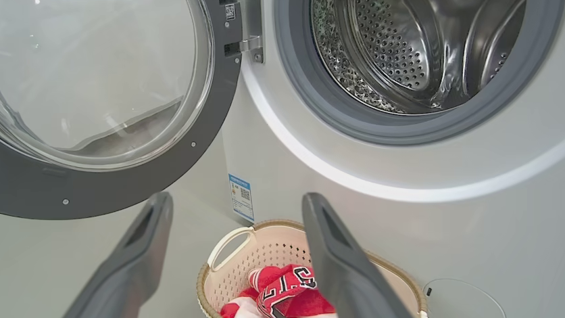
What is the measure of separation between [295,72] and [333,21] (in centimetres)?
31.3

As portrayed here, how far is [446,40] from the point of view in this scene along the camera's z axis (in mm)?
712

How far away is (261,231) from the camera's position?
56.4 cm

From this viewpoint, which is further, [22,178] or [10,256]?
[10,256]

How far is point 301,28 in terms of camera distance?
515 millimetres

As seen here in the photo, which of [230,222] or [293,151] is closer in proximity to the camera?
[293,151]

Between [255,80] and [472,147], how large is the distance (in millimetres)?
319

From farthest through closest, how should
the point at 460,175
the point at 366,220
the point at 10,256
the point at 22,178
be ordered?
1. the point at 10,256
2. the point at 366,220
3. the point at 460,175
4. the point at 22,178

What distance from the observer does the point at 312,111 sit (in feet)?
1.735

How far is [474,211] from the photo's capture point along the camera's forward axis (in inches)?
16.88

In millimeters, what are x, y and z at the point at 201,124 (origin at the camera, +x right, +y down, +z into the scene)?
(-121, -51, 488)

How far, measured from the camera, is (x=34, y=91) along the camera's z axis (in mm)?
302

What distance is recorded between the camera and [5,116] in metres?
0.295

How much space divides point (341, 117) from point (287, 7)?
17.1cm

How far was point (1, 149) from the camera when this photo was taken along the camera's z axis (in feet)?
1.028

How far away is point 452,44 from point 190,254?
66.9 centimetres

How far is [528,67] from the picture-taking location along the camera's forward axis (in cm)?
35.1

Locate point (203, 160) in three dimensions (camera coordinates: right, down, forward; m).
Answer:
(-0.246, 0.005, 1.015)

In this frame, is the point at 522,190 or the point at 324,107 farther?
the point at 324,107

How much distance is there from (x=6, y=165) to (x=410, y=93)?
30.04 inches

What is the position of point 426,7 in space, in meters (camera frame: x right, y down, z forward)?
(0.274, -0.292, 0.704)

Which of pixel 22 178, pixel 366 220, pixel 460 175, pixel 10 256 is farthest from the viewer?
pixel 10 256

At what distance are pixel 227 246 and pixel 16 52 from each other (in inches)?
19.30
